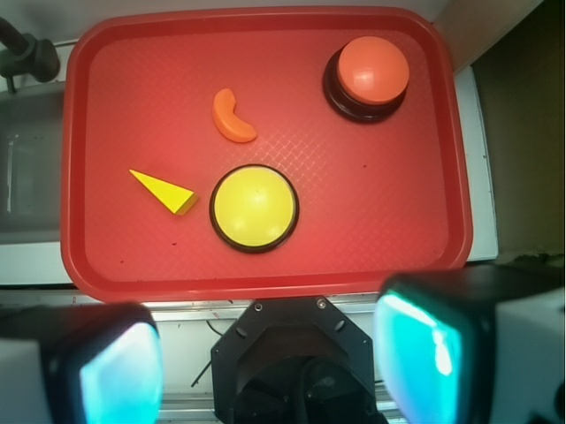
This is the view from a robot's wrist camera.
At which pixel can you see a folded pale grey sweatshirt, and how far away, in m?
I can't find the folded pale grey sweatshirt in this picture.
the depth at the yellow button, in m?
Approximately 0.259 m
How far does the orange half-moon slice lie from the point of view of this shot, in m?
Approximately 0.284 m
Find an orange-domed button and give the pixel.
column 369, row 76
